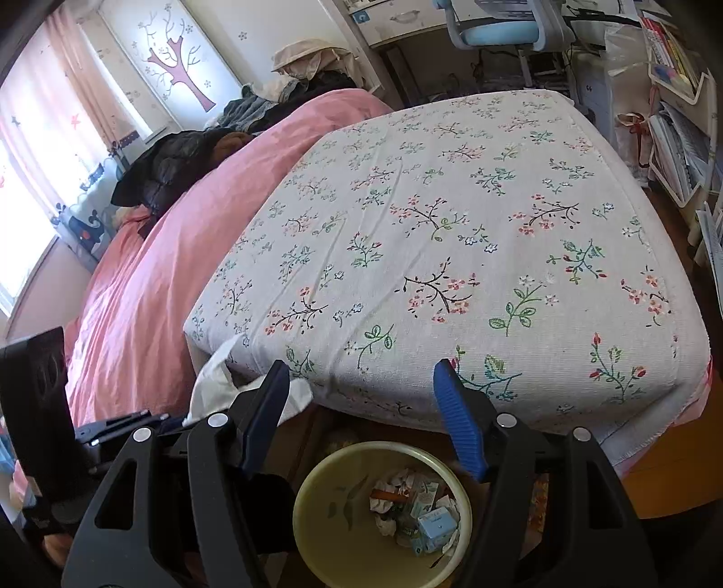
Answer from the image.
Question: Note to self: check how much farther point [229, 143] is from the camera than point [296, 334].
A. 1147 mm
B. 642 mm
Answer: B. 642 mm

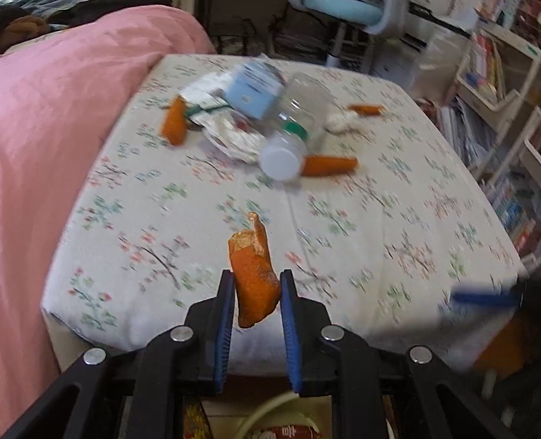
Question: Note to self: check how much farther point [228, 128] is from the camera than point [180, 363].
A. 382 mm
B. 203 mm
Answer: B. 203 mm

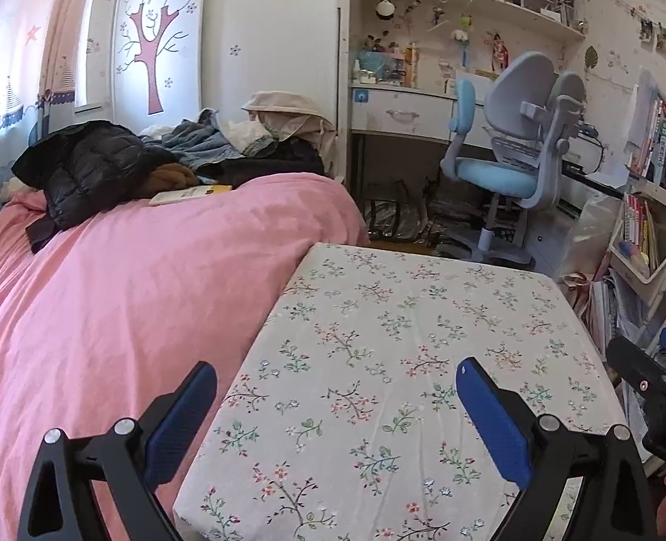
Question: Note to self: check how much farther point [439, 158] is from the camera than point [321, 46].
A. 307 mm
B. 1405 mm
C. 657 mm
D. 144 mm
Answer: C. 657 mm

